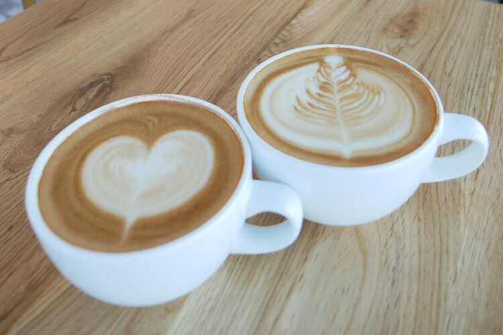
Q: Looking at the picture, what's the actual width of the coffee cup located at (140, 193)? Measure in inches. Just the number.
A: 3.6
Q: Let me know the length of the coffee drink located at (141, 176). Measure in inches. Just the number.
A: 3.7
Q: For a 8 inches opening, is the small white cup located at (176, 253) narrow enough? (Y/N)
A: Y
